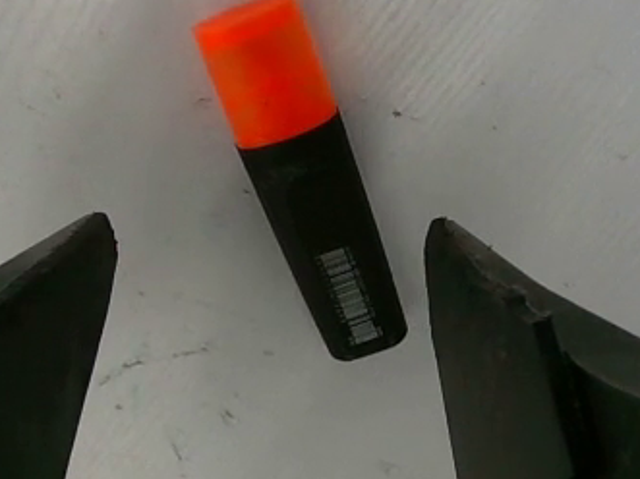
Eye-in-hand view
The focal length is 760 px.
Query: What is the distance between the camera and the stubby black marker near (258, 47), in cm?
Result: approximately 17.9 cm
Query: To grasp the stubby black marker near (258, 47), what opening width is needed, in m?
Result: approximately 0.026 m
